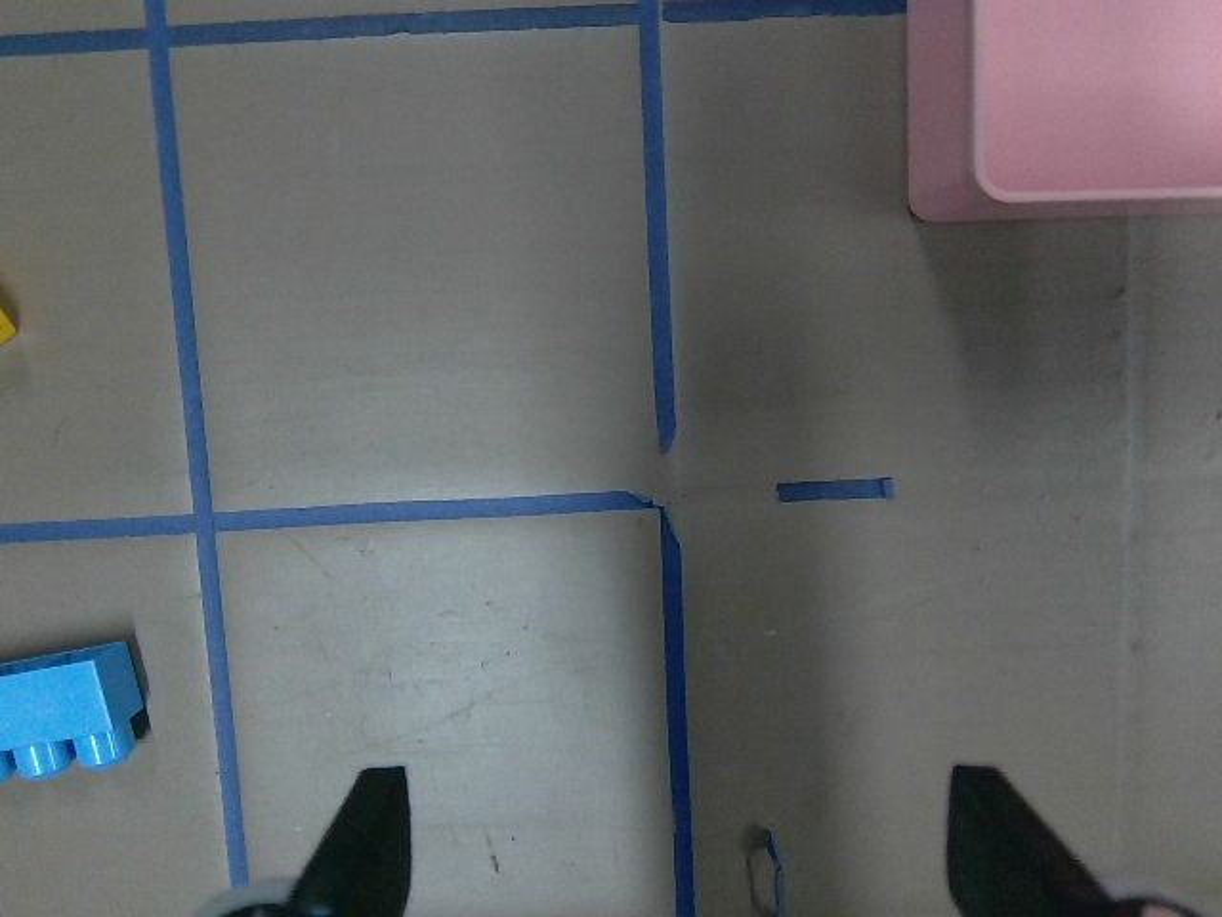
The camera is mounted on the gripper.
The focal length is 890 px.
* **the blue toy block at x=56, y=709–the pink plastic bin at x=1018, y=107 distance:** 56cm
